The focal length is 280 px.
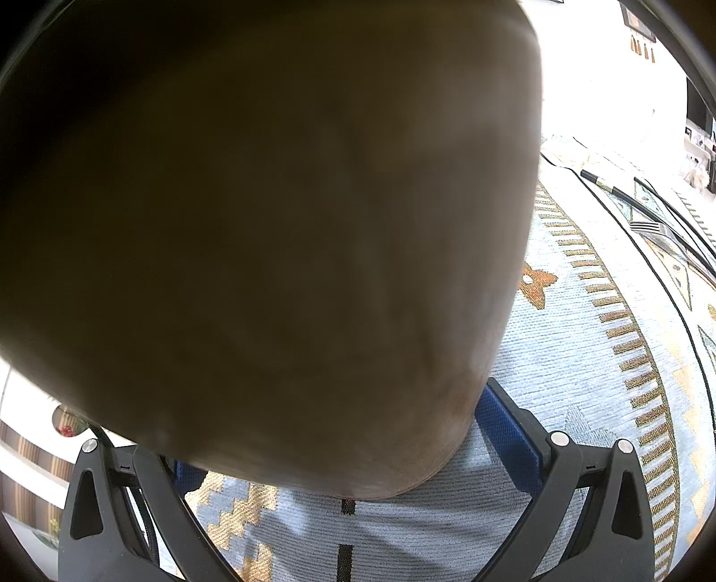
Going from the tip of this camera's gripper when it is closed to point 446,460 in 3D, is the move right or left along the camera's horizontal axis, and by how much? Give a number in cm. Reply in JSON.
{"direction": "right", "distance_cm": 3.8}

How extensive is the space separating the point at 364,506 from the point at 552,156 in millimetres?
395

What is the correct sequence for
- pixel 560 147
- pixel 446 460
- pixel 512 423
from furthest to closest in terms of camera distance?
pixel 560 147
pixel 446 460
pixel 512 423

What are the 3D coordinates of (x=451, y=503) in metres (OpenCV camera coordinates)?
(0.038, 0.080, 0.082)

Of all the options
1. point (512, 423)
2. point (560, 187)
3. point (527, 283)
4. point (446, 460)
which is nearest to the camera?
point (512, 423)

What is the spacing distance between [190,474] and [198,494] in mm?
67

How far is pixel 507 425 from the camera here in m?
0.07

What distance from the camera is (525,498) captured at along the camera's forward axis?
0.07m

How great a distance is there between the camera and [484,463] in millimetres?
89

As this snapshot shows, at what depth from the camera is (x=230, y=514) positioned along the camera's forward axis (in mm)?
92

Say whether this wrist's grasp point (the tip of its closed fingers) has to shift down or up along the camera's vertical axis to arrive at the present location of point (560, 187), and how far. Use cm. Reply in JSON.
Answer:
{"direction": "up", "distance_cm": 14.0}

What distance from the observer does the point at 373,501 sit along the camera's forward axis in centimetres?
9.0

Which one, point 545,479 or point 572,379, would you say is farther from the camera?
point 572,379

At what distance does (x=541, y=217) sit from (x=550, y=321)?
9.8 centimetres

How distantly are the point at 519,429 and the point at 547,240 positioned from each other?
143 mm

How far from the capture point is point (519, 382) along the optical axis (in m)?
0.11

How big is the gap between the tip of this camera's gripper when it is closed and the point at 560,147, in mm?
404

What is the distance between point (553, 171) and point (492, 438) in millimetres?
278

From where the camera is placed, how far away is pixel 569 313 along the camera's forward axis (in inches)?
4.62

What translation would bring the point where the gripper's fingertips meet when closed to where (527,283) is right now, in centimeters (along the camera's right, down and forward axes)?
(10.1, -4.4, 0.7)

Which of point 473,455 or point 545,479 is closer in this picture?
point 545,479

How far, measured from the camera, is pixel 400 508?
0.279 ft

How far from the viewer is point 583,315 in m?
0.11

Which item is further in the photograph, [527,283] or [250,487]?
[527,283]

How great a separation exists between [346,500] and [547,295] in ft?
0.48

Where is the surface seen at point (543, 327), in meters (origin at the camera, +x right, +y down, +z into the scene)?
(0.098, 0.014, 0.118)

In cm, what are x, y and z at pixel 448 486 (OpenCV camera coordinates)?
(3.8, 7.5, 8.7)
